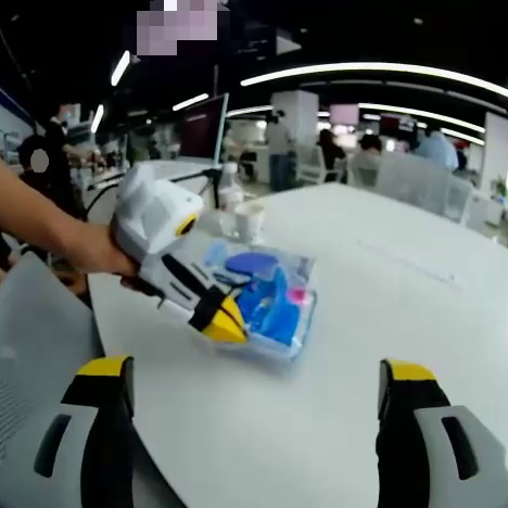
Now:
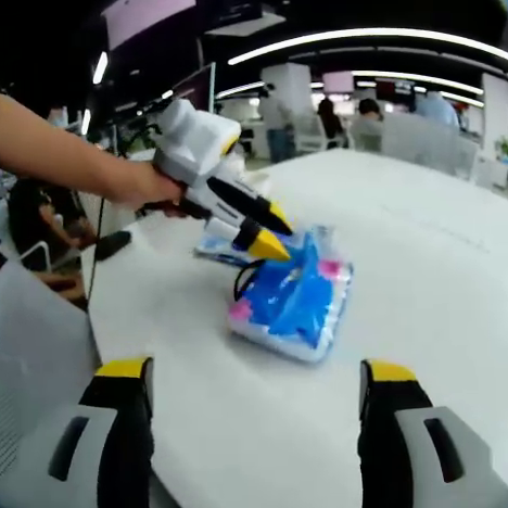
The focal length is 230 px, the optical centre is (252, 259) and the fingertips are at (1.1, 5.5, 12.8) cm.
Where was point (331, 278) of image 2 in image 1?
[298, 303]
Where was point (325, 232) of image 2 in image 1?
[306, 262]
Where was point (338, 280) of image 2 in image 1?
[304, 305]
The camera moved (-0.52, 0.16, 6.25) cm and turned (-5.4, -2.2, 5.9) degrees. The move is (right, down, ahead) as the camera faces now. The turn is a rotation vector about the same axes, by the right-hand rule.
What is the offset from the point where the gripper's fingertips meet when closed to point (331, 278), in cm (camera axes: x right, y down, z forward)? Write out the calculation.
Same point in image 1: (298, 303)
Lens distortion: too large to triangulate
Depth by eye ≈ 24.3 cm
Right of the camera ≈ 8.7 cm
Down from the camera ≈ 2.1 cm
Offset = (right, down, depth) - fingertips = (8.7, 2.1, 24.3) - (1.1, 5.5, 12.8) = (7.6, -3.4, 11.5) cm
If I closed now, would that point be between the fingertips? no
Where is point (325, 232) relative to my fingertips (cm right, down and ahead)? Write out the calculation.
Same point in image 1: (306, 262)
Lens distortion: too large to triangulate
Depth by eye ≈ 34.6 cm
Right of the camera ≈ 11.4 cm
Down from the camera ≈ -4.1 cm
Offset = (right, down, depth) - fingertips = (11.4, -4.1, 34.6) - (1.1, 5.5, 12.8) = (10.3, -9.6, 21.8) cm
If I closed now, would that point be between the fingertips? no
